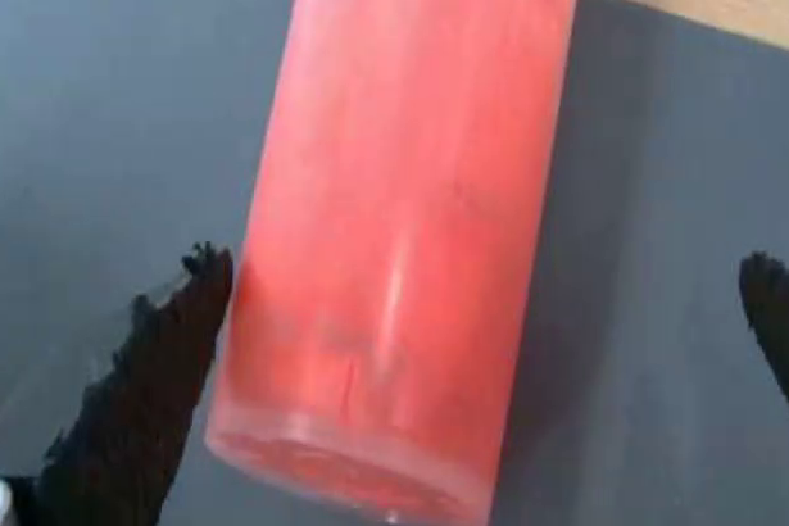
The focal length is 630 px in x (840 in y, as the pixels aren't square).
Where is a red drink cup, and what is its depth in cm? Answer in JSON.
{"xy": [359, 203], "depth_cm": 11.5}
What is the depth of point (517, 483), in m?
0.135
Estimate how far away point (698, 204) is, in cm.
15.2
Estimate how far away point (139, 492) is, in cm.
9.2
